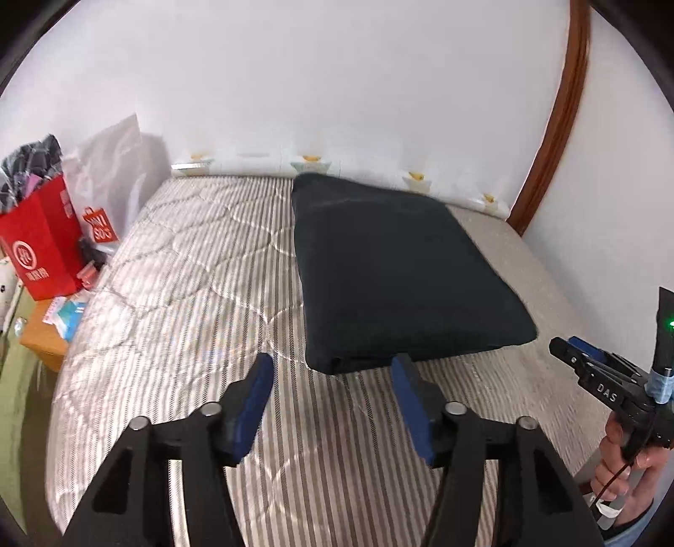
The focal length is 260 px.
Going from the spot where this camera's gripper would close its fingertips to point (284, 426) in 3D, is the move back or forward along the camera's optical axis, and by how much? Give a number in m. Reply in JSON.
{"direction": "forward", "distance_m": 0.051}

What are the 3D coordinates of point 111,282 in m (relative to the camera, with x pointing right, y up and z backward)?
(-0.273, 0.011, -0.235)

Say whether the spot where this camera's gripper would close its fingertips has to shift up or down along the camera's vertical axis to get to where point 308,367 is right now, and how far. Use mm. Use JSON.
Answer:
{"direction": "down", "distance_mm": 33}

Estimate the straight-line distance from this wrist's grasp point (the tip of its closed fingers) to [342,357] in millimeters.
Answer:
67

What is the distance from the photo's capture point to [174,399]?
0.569ft

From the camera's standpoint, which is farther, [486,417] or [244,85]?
[244,85]

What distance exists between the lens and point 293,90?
0.38 m

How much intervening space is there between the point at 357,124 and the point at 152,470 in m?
0.57

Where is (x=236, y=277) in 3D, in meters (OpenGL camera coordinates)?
(-0.108, 0.016, -0.279)

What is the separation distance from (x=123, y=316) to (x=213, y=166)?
341 mm

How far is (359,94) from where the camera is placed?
1.299ft

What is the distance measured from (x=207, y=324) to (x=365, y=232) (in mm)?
193

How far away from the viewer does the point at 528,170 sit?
548 millimetres

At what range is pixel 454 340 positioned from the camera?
219 millimetres

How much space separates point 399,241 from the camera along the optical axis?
28.1 centimetres

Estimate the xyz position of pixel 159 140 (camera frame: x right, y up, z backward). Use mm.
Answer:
(-362, 315, -381)

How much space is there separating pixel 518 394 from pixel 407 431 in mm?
162

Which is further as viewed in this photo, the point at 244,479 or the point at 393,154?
the point at 393,154

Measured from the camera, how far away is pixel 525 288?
0.39 metres

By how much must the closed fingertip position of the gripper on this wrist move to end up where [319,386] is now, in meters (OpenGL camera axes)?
(-0.011, -0.046, -0.081)

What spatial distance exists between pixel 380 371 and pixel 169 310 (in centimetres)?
22.0

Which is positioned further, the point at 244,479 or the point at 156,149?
the point at 156,149

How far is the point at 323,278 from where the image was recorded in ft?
0.77

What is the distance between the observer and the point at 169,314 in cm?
22.7

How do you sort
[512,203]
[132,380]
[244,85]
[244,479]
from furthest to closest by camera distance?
[512,203], [244,85], [132,380], [244,479]

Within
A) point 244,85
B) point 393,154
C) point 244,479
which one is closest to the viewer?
point 244,479

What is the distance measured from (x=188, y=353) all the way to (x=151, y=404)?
61 mm
